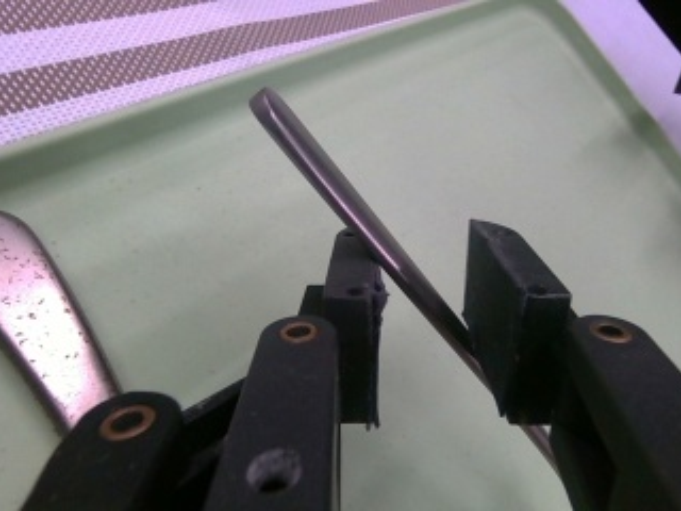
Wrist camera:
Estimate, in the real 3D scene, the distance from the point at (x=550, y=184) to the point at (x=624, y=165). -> Approximately 84 mm.
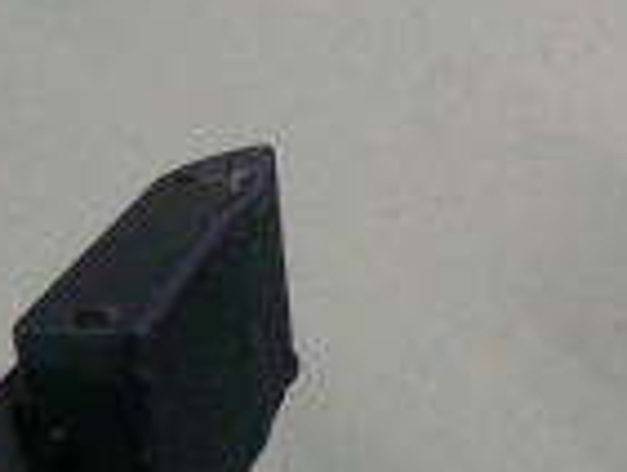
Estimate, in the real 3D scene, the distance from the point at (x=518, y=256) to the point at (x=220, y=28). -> Approximately 89 mm.
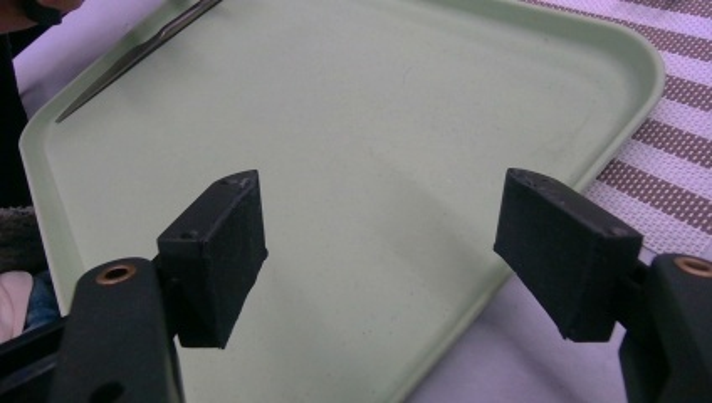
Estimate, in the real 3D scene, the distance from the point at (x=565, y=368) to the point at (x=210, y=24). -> Approximately 336 mm.
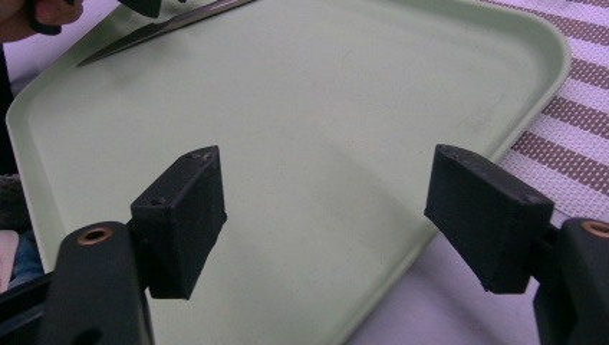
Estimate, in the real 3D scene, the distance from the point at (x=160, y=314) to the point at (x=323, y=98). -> Approximately 142 mm.
